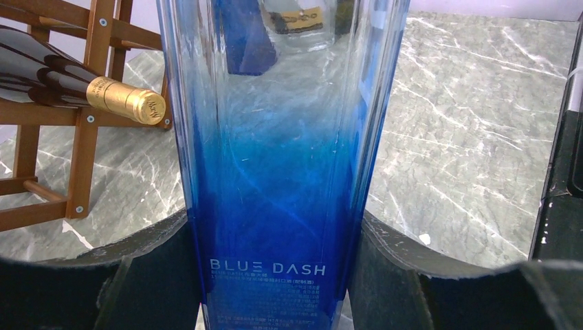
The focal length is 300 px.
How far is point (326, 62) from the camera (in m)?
0.079
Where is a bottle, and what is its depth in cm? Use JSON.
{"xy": [45, 79], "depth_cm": 27.8}
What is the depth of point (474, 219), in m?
0.259
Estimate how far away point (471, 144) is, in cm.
31.3
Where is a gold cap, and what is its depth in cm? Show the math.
Location: (136, 103)
Opposite edges: (87, 89), (164, 112)
Size in pixels = √((164 - 87)² + (112 - 89)²) = 80 px
Physical size ≈ 6.8 cm
Distance = focal length × physical size / size in pixels = 300 × 6.8 / 80 = 25.5 cm
